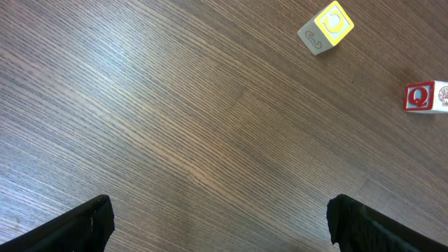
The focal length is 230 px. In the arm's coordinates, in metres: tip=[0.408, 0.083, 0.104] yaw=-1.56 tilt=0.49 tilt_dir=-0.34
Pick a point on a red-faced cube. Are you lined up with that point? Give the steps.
Red-faced cube: at (427, 94)
Where the gripper would land: (200, 162)
Error right in the image ~ 0.226 m
Error up in the image ~ 0.069 m
Image right, in the arm's axes = (cos(yaw), sin(yaw)) = (cos(-1.56), sin(-1.56)) = (0.011, -1.000)
Image up, in the arm's axes = (-sin(yaw), cos(yaw)) = (1.000, 0.011)
Move = error right * image right + error up * image up = 0.226 * (0.011, -1.000) + 0.069 * (1.000, 0.011) = (0.071, -0.225) m
New position = tip + move = (0.408, 0.083) + (0.071, -0.225) = (0.479, -0.142) m
Distance to move = sqrt(0.071**2 + (-0.225)**2) = 0.236 m
Lined up (within 0.02 m)? 0.236 >= 0.02, so no
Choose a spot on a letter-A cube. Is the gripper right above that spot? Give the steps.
Letter-A cube: at (327, 28)
Where the gripper would land: (200, 162)
Error right in the image ~ 0.106 m
Error up in the image ~ 0.121 m
Image right, in the arm's axes = (cos(yaw), sin(yaw)) = (cos(-1.56), sin(-1.56)) = (0.011, -1.000)
Image up, in the arm's axes = (-sin(yaw), cos(yaw)) = (1.000, 0.011)
Move = error right * image right + error up * image up = 0.106 * (0.011, -1.000) + 0.121 * (1.000, 0.011) = (0.122, -0.105) m
New position = tip + move = (0.408, 0.083) + (0.122, -0.105) = (0.530, -0.022) m
Distance to move = sqrt(0.122**2 + (-0.105)**2) = 0.161 m
Lined up (within 0.02 m)? 0.161 >= 0.02, so no
